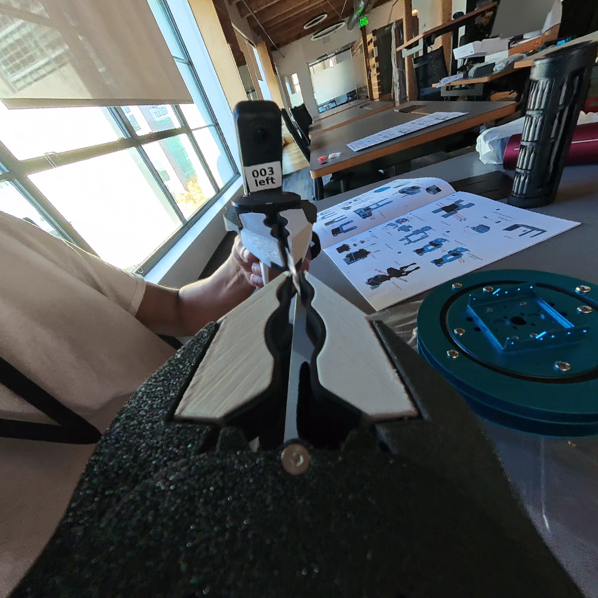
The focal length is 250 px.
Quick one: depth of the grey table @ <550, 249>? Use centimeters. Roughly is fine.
30 cm
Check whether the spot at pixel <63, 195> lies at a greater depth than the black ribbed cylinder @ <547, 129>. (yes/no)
yes
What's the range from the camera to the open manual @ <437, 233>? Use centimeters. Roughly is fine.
41 cm
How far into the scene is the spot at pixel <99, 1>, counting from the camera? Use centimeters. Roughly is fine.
191 cm
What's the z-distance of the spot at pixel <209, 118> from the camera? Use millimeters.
4139 mm
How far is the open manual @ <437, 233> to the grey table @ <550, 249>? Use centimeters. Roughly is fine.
14 cm
